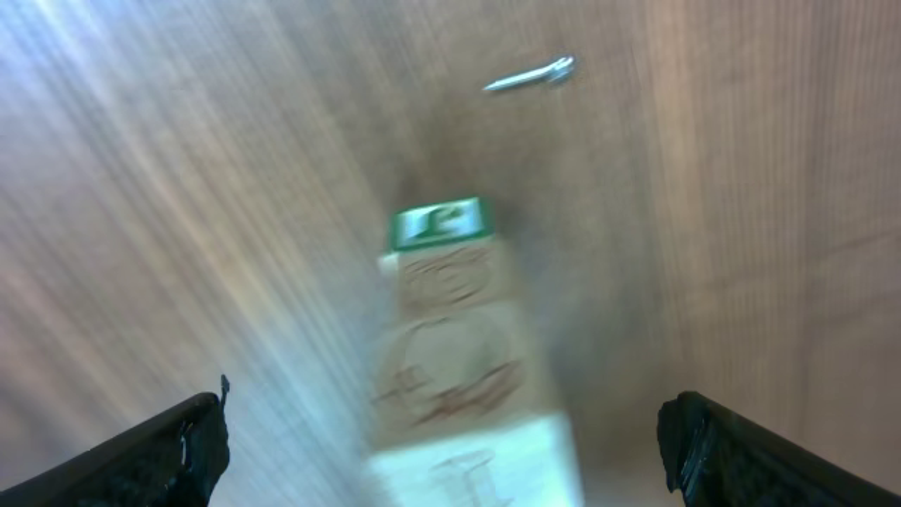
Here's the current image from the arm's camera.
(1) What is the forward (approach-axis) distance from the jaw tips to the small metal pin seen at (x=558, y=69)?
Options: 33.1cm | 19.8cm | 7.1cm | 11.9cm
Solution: 7.1cm
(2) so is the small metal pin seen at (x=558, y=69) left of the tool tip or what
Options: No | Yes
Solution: No
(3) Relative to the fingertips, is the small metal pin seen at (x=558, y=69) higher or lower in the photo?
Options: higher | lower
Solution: higher
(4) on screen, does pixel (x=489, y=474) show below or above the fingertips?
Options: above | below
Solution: below
